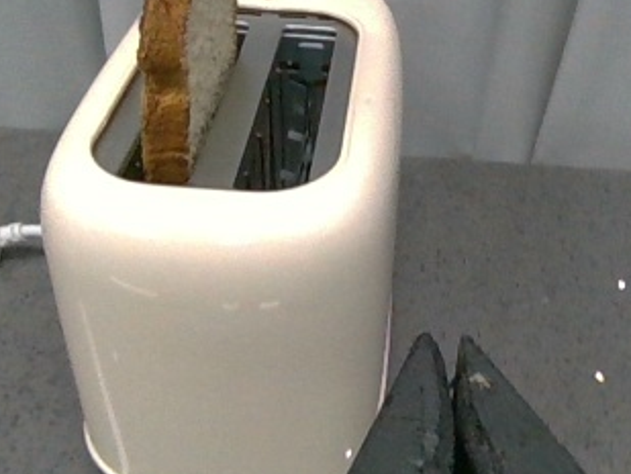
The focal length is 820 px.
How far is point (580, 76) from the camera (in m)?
0.540
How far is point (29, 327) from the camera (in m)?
0.441
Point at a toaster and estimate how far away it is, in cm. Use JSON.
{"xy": [225, 299], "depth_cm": 27.2}
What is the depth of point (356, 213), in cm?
27.7
